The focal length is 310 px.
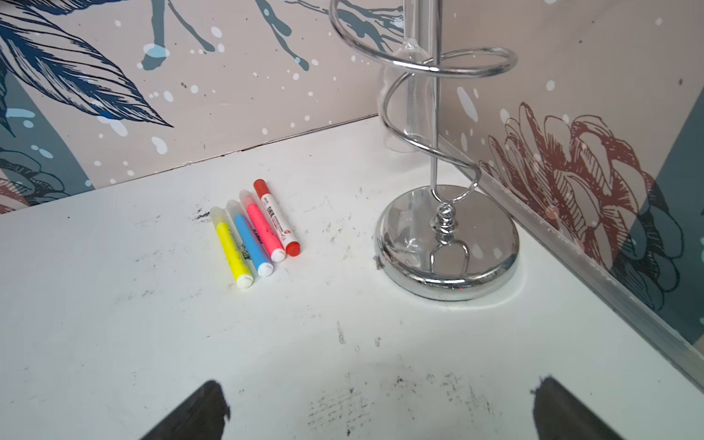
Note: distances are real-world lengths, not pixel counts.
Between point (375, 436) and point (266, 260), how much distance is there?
7.24 inches

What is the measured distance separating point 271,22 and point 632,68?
465 mm

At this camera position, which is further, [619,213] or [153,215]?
[153,215]

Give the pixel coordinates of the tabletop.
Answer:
[79, 327]

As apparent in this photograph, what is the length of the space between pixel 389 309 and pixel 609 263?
24.8 centimetres

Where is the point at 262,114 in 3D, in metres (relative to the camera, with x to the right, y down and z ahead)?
(-0.152, -0.171, 0.560)

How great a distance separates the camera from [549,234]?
37.7cm

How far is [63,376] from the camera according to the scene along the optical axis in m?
0.284

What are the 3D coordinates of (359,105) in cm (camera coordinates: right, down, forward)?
(1.8, -20.4, 59.5)

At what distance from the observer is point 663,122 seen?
22.7cm

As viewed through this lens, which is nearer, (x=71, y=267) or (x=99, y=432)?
(x=99, y=432)

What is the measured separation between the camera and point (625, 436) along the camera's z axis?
0.617 ft

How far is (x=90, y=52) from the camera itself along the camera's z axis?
45.8 centimetres

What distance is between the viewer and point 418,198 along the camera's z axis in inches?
14.15

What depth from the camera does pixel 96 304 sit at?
33.7cm

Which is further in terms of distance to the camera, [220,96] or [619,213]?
[220,96]

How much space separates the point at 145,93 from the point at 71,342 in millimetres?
345

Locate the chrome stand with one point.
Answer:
(447, 254)

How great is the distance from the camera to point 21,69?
449 millimetres
